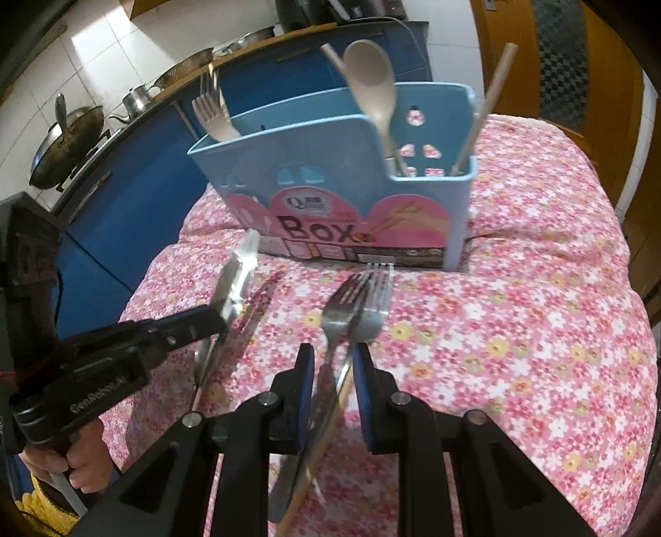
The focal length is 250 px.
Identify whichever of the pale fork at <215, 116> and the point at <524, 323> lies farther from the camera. The pale fork at <215, 116>
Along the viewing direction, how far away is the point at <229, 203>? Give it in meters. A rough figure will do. 0.18 meters
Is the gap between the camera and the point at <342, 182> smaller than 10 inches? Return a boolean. True
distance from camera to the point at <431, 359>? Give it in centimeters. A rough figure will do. 13 centimeters
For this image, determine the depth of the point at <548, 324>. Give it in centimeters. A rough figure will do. 12 centimeters
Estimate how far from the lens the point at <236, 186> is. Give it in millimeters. 161 millimeters
